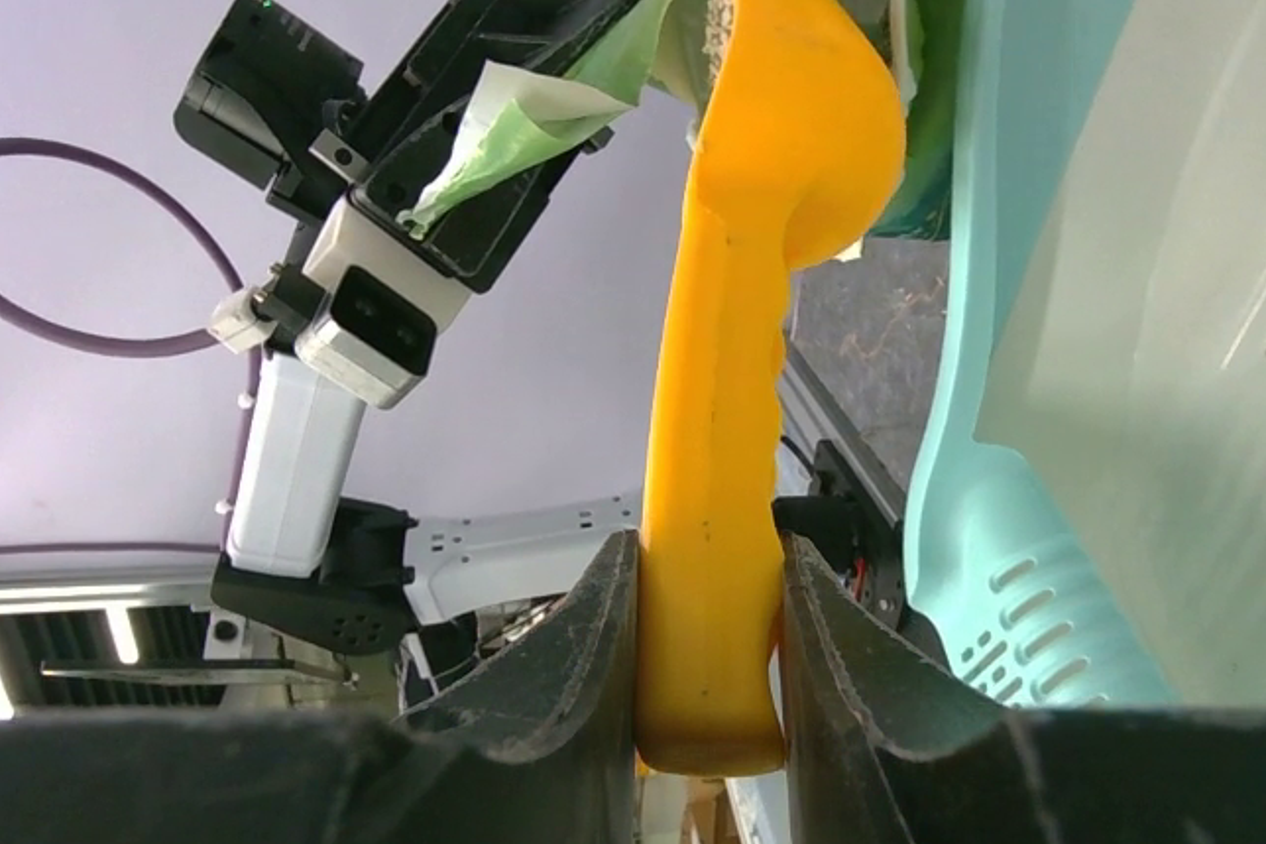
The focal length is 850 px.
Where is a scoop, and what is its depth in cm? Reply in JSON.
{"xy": [793, 174], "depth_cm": 16.3}
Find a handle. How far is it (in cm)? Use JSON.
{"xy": [712, 557], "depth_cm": 13.0}
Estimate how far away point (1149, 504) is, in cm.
35.5
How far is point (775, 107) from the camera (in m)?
0.164
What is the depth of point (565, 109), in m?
0.210
